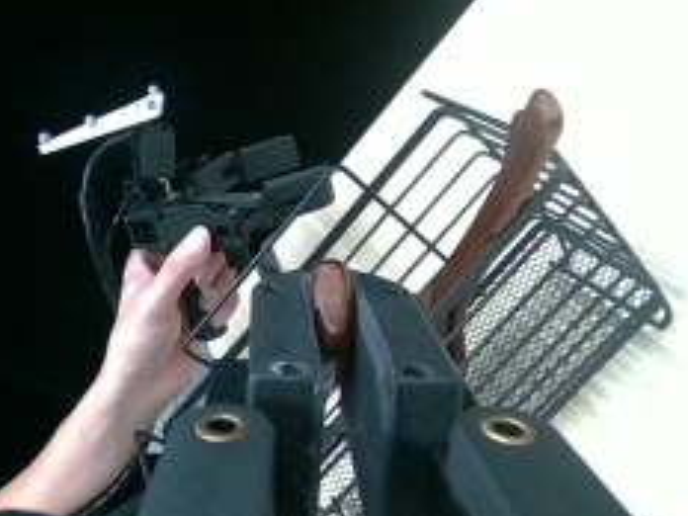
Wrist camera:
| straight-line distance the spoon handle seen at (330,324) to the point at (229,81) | 102.2 centimetres |
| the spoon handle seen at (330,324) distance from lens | 10.3 centimetres |
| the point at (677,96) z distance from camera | 37.6 centimetres |
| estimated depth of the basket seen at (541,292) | 36.7 centimetres |
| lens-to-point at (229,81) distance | 106.1 centimetres |
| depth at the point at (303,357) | 8.1 centimetres |
